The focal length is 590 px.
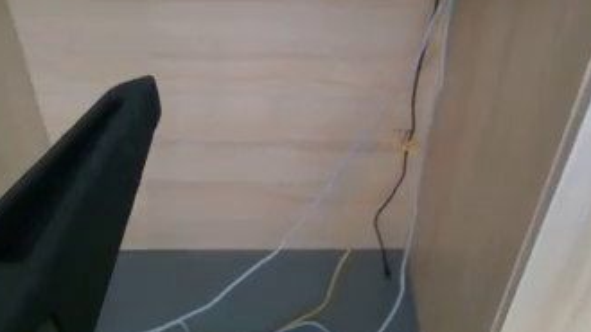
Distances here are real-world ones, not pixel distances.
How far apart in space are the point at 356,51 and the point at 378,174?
0.983 feet

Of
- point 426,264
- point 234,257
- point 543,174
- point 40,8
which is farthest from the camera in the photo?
point 234,257

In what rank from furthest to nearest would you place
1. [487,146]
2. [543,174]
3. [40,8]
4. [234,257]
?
1. [234,257]
2. [40,8]
3. [487,146]
4. [543,174]

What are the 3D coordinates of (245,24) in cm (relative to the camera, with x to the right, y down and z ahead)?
(-8.1, -23.2, 95.5)

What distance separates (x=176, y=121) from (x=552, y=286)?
2.310 ft

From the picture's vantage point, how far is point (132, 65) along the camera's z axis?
1019 millimetres

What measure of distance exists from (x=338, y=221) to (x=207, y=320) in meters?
0.332

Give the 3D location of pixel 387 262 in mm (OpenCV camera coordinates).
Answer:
(201, 209, 1275)

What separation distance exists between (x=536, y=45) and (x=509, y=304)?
0.323m

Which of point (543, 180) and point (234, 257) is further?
point (234, 257)

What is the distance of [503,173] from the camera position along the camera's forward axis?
723mm

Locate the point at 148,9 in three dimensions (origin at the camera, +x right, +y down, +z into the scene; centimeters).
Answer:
(-23.3, -25.0, 94.3)

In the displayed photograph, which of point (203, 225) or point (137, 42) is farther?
point (203, 225)

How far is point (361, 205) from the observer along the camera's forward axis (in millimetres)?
1247

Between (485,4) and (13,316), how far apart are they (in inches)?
30.82

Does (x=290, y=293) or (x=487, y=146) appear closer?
(x=487, y=146)

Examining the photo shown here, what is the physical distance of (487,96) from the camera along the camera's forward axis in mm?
767

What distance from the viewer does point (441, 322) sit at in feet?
3.381

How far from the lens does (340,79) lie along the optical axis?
1.024 meters

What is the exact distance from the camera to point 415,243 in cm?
120.7

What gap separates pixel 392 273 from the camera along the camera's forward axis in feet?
4.129

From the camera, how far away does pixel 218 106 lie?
1.075 m

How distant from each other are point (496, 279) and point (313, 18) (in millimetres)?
490
